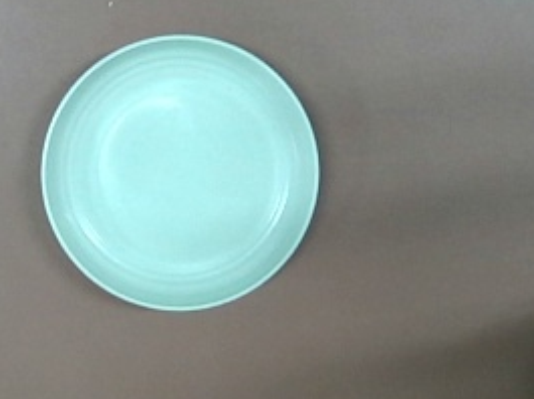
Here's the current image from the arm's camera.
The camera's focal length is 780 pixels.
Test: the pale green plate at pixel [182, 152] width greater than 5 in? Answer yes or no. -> yes
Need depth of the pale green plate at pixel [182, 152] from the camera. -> approx. 551 mm
